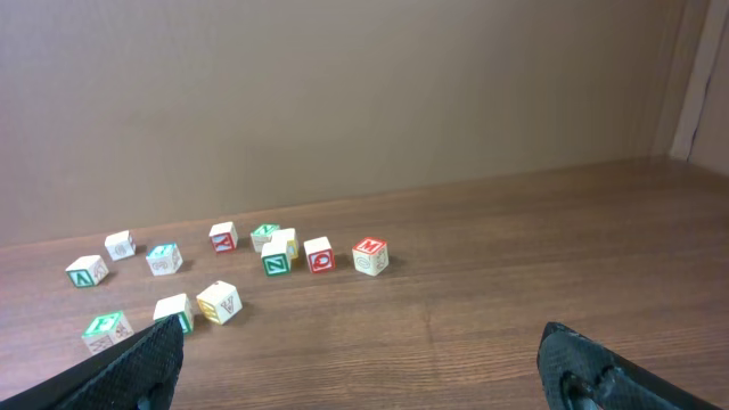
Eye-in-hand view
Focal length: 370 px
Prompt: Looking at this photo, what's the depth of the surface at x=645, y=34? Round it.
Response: ~55 centimetres

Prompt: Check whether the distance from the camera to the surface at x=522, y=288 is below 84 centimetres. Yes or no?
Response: yes

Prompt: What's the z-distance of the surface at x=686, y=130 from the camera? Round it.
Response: ~60 centimetres

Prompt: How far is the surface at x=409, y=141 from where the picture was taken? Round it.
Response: ~61 centimetres

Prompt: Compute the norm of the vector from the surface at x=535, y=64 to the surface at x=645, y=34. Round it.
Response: ~17 centimetres

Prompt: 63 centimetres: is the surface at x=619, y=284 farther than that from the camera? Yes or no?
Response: no

